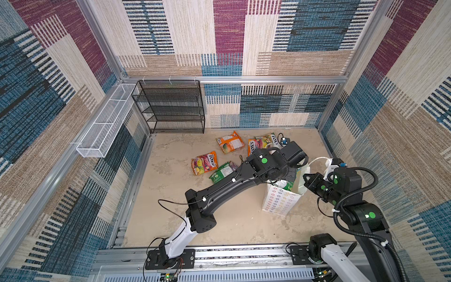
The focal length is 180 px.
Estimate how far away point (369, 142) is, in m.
0.847
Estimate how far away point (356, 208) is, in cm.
46.7
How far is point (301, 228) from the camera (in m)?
0.833
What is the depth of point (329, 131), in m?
1.177
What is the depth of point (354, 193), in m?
0.481
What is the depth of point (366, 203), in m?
0.481
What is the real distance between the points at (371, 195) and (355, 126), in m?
0.349
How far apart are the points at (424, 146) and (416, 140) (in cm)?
3.0
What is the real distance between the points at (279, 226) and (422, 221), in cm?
49.9
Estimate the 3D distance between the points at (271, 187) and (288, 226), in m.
0.290
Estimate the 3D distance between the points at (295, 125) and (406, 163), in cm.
67.7
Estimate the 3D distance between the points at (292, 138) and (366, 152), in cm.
41.9
